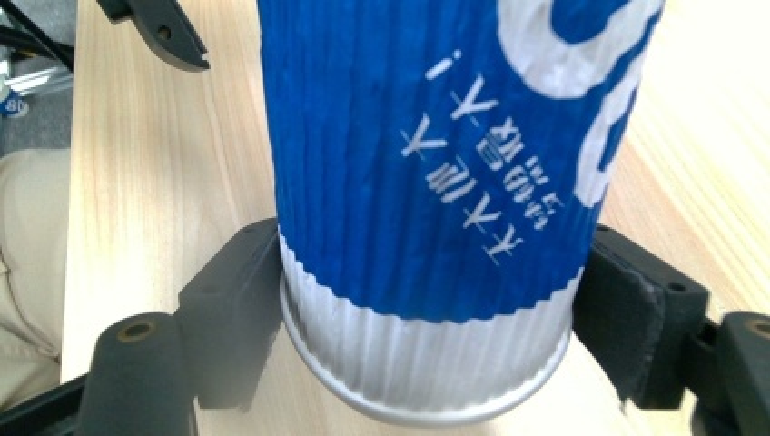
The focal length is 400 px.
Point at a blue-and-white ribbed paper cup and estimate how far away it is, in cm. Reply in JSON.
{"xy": [451, 104], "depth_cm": 4.7}
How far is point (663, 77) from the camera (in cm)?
22.2
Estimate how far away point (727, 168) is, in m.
0.194
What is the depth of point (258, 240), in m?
0.084
